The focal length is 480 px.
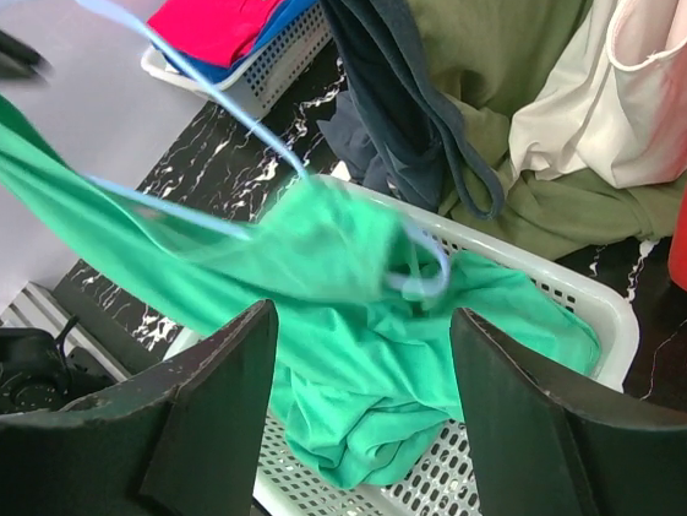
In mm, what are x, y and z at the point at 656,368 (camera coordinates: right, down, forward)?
(261, 92, 385)

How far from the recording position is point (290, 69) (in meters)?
0.736

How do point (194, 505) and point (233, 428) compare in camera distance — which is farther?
point (233, 428)

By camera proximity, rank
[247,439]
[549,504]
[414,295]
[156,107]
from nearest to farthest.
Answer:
[549,504], [247,439], [414,295], [156,107]

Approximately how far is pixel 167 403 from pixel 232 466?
0.121 feet

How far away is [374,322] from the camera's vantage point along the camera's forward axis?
0.383 m

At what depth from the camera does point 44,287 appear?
82.0cm

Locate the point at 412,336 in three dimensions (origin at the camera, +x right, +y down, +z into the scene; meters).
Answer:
(0.055, 0.062, 0.381)

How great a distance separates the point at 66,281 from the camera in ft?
2.538

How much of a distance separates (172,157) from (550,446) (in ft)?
2.708

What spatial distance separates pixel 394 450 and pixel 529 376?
0.343 metres

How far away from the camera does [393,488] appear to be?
41.7cm

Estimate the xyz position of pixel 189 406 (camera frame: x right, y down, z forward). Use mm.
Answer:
(-26, 25, 82)

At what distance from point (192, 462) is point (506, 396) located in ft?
0.193

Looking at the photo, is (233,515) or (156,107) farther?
(156,107)

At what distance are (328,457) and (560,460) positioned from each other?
37.4 centimetres

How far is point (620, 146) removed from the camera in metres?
0.383

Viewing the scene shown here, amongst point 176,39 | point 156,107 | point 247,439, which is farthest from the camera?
point 156,107

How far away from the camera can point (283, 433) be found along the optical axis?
46.2 cm

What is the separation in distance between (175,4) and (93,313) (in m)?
0.490

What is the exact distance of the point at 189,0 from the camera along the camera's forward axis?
74.8 cm

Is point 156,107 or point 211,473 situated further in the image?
point 156,107

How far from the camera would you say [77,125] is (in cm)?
76.0
